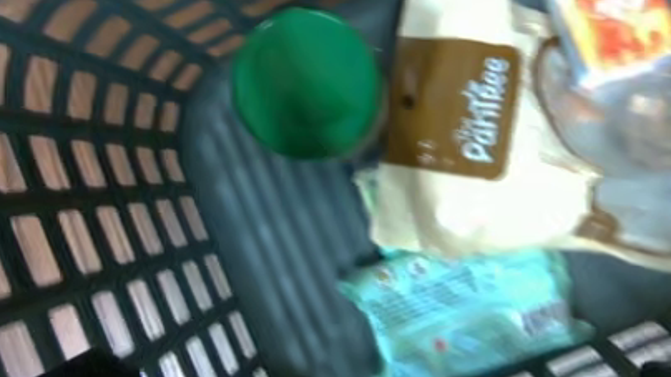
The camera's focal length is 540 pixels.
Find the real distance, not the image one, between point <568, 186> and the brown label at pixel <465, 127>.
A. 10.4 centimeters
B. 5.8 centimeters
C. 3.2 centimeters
B. 5.8 centimeters
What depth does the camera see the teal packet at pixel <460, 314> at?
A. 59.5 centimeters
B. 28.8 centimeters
B. 28.8 centimeters
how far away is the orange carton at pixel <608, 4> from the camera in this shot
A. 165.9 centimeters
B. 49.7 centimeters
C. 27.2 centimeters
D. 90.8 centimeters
C. 27.2 centimeters
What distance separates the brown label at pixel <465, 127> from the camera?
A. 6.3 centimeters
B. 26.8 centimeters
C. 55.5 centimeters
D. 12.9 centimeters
B. 26.8 centimeters
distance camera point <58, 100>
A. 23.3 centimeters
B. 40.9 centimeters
A. 23.3 centimeters
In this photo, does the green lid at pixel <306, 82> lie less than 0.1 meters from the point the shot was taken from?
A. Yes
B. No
B. No
